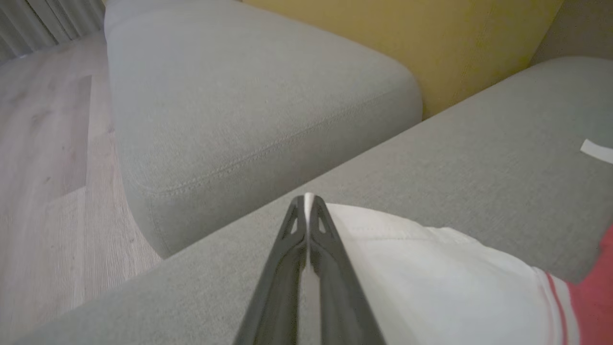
Give the depth of the grey ottoman at pixel (230,96) relative to the camera.
Answer: 14.9 inches.
What's the depth of the spot at (300,75) in this frame?
Answer: 16.2 inches.
Depth reading at the spot at (248,27)?
Answer: 24.3 inches.
I need to know: is the spot at (444,206) nearer the camera than the spot at (374,27) is? (yes/no)
Answer: Yes.
